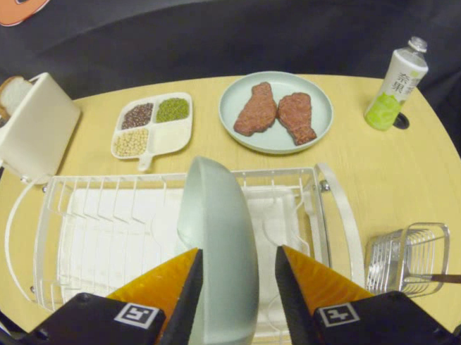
Now determine: the pale plate @ x=271, y=141 or the white dish rack, which is farther from the camera?
I think the pale plate.

Not the length, the width: how wide is the pale plate @ x=271, y=141? Round it.
My estimate is 22 centimetres.

How far away does the small bottle sit from the point where this was shot? Round it.
Roughly 25 centimetres from the viewpoint.

